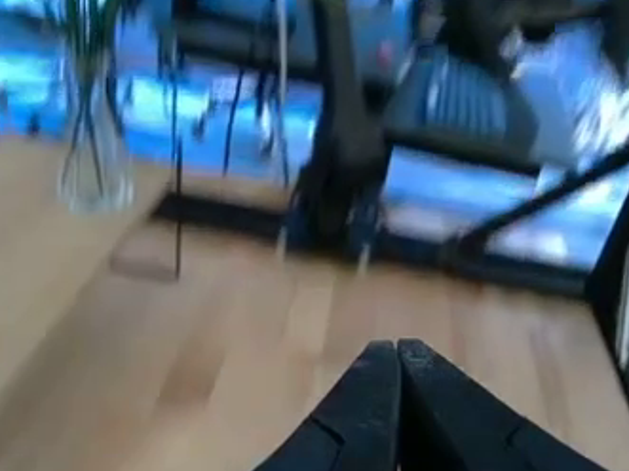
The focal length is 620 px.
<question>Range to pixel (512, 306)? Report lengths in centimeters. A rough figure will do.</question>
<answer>approx. 76cm</answer>
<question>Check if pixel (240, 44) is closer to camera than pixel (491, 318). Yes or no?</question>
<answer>no</answer>
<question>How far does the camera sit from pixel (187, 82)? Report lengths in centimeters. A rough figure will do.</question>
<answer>approx. 114cm</answer>
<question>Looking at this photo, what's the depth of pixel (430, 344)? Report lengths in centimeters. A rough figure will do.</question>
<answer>approx. 67cm</answer>
